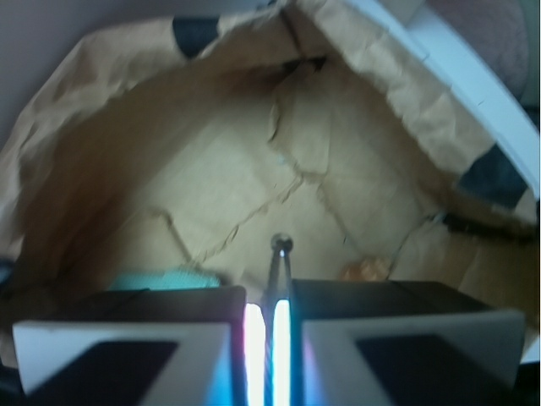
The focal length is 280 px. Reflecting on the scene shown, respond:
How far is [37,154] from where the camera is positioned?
113 mm

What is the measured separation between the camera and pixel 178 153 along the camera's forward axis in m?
0.207

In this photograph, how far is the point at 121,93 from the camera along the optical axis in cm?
13.2

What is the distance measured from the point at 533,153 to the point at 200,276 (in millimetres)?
286

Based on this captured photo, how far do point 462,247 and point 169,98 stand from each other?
0.205m

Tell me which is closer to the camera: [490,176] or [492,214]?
[490,176]

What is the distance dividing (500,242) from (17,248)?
223 millimetres

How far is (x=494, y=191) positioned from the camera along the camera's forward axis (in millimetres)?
95

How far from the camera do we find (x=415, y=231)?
0.639ft

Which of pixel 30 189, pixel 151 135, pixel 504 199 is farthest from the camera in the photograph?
pixel 151 135

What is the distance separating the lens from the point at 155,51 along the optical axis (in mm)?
109

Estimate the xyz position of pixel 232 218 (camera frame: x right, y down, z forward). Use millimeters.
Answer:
(-18, 9, 208)

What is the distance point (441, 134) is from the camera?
102 mm

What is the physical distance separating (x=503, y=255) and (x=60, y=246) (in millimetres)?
268

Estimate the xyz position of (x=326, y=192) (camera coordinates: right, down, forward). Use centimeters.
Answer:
(5.2, -1.1, 20.7)

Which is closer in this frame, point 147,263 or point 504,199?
point 504,199

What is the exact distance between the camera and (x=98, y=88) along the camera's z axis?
0.127 metres

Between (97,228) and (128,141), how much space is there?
7.1cm

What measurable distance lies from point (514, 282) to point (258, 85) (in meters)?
0.192

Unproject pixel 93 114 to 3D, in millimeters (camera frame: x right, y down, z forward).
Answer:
(-77, -43, 127)

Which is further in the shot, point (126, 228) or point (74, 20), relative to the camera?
point (126, 228)

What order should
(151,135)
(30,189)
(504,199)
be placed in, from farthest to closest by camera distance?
(151,135), (30,189), (504,199)

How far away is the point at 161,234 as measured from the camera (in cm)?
20.7
